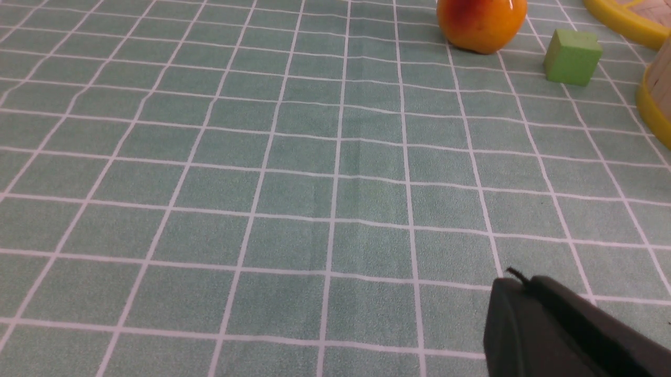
i need the depth for the spot at pixel (548, 186)
(in cm) Number only. -> 32.8
i need the depth for the spot at pixel (419, 99)
(in cm) Number only. -> 39.2
i need the depth for the spot at pixel (525, 187)
(in cm) Number only. -> 32.5
i need the depth for the spot at pixel (404, 288)
(in cm) Number only. -> 25.7
i need the depth for the spot at pixel (289, 156)
(in cm) Number only. -> 32.2
i need the depth for the spot at pixel (134, 17)
(in cm) Number only. -> 44.9
Let me know the depth of the spot at pixel (171, 93). (in cm) Number only. -> 36.4
How far would I have to move to get from the spot at pixel (289, 156) to the spot at pixel (525, 187) in a straight line in cm? Number only. -> 16.2
